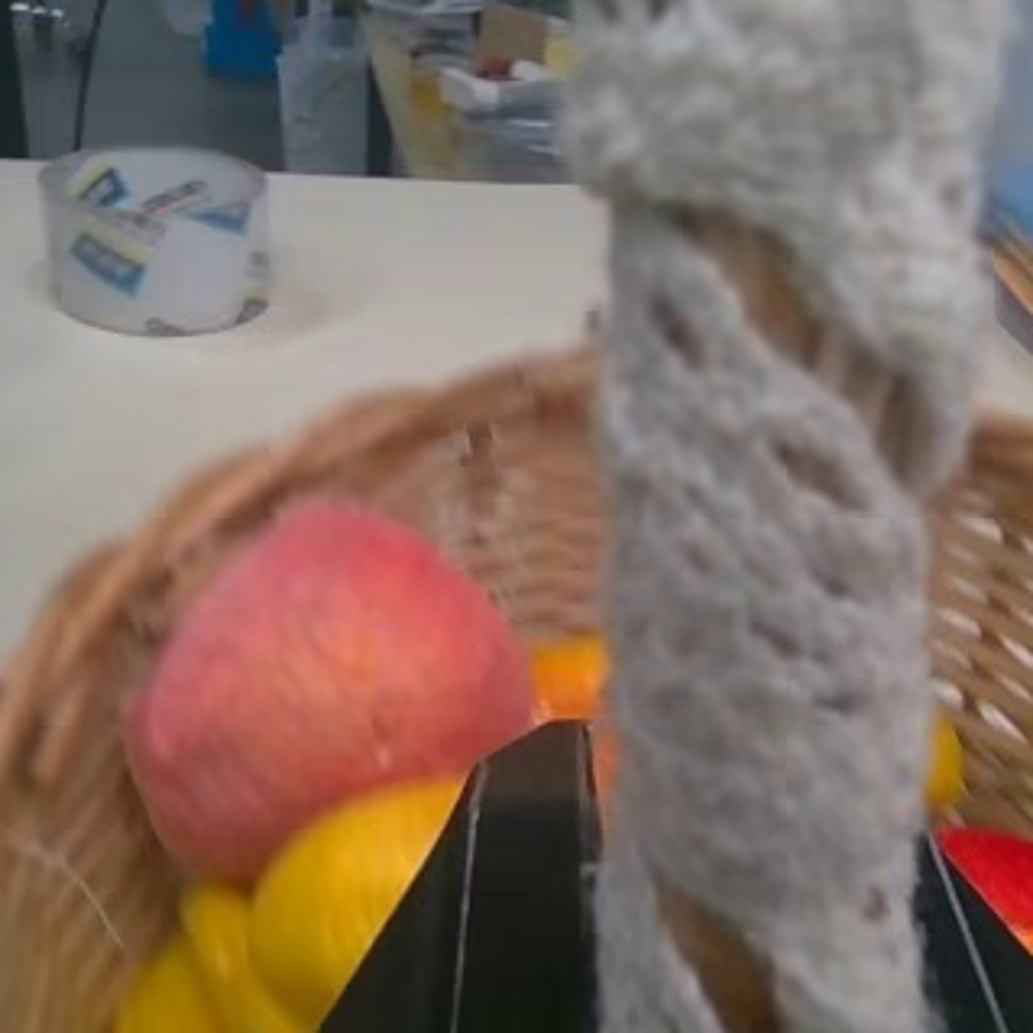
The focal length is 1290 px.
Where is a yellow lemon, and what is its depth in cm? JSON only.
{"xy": [344, 869], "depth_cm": 16.2}
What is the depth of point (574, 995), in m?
0.067
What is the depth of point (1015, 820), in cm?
26.3
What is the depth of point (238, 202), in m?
0.498
